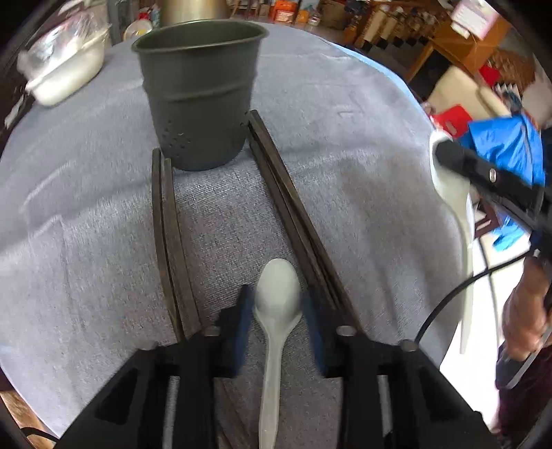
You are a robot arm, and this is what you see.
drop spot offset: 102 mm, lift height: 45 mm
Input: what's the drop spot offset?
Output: the drop spot offset is 102 mm.
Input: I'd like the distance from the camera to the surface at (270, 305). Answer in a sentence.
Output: Its depth is about 120 mm.
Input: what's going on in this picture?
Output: a black gripper reaches over a grey-covered table with a white spoon-like utensil, some dark sticks and a dark grey pot, while a hand shows at the right edge.
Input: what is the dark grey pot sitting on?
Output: it's on the table with the grey surface.
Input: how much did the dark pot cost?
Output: i can't tell its price from a photo.
